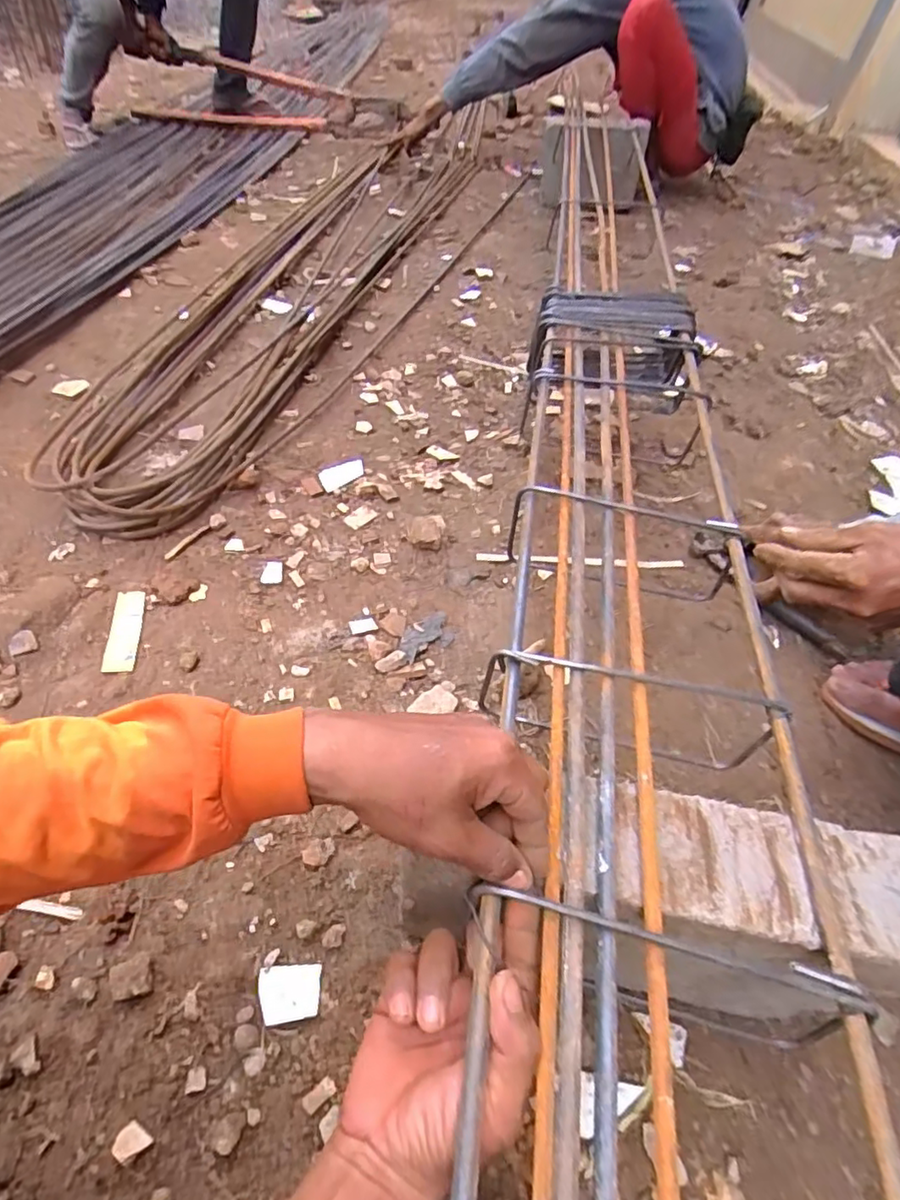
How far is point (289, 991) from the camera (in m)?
0.461
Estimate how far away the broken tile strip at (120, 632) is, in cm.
67.8
